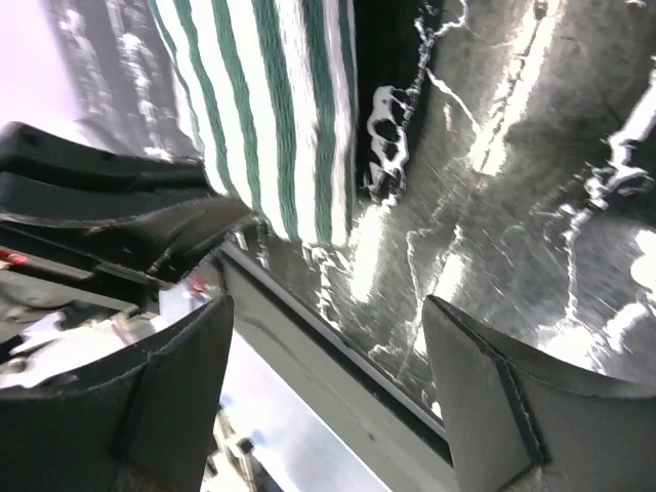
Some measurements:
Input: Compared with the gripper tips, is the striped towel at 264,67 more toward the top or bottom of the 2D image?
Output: Top
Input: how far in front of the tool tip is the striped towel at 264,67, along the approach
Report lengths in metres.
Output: 0.060m
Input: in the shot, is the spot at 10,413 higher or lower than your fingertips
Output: Lower
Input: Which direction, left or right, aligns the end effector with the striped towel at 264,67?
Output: Left
